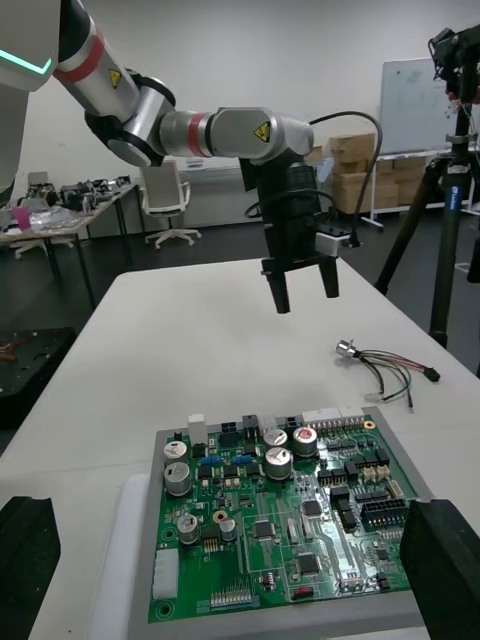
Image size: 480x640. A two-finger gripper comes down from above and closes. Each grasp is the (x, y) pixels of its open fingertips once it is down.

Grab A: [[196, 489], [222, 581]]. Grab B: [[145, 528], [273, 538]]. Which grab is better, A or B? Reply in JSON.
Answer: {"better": "B", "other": "blocked"}

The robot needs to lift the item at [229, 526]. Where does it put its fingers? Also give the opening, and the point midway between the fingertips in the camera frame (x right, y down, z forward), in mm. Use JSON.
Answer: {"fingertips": [[183, 509], [227, 563]], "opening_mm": 48, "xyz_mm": [-19, 131, 240]}

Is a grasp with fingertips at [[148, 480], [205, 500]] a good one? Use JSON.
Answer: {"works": true}

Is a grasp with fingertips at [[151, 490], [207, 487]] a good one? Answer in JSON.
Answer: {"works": true}

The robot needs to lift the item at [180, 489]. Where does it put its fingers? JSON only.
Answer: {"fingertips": [[151, 492], [206, 477]]}

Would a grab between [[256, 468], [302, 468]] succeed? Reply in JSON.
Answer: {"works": true}

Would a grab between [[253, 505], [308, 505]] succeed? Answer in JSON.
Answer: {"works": false, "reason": "misses"}

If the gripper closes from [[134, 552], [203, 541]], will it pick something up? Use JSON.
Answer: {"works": false, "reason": "slips"}

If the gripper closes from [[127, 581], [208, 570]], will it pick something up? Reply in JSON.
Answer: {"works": true}

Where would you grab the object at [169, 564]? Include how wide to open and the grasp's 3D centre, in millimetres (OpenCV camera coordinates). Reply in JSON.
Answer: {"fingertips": [[137, 579], [199, 572]], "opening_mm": 35, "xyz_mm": [-37, 144, 220]}

